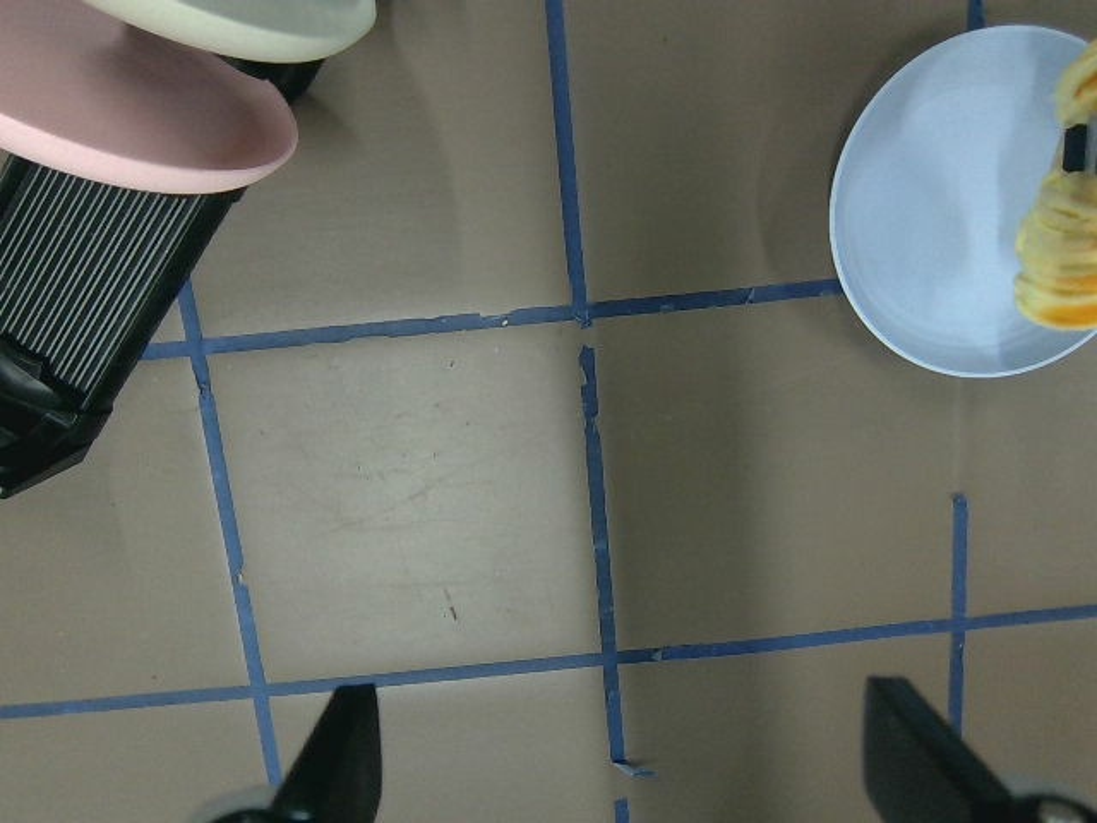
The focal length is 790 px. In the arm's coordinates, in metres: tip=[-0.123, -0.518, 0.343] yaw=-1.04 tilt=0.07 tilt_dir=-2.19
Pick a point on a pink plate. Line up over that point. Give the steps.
Pink plate: at (112, 103)
Where the gripper would land: (560, 408)
Gap right in the image ≈ -0.201 m
Gap up in the image ≈ 0.164 m
Image right, in the arm's axes = (cos(yaw), sin(yaw)) = (cos(-1.04), sin(-1.04)) = (0.506, -0.862)
Image up, in the arm's axes = (-sin(yaw), cos(yaw)) = (0.862, 0.506)
Move = gap right × image right + gap up × image up = -0.201 × (0.506, -0.862) + 0.164 × (0.862, 0.506) = (0.040, 0.256) m
New position = tip + move = (-0.123, -0.518) + (0.040, 0.256) = (-0.083, -0.262) m
Length of the move = √(0.040² + 0.256²) = 0.259 m
Lined up to begin with (within 0.02 m)? 0.259 ≥ 0.02, so no
